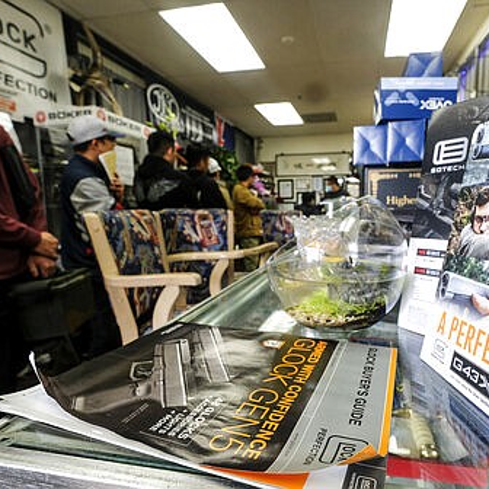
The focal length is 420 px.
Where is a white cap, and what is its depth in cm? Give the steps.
Location: (89, 130)
Edges: (67, 130), (122, 134)
Size in the image = sqrt((122 - 67)**2 + (134 - 130)**2) = 55 px
True size ~ 25.4 cm
Depth = focal length * true size / size in the image = 420 * 25.4 / 55 = 194.0 cm
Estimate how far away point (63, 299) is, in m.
1.455
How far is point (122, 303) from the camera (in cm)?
139.3
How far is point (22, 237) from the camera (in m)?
1.443
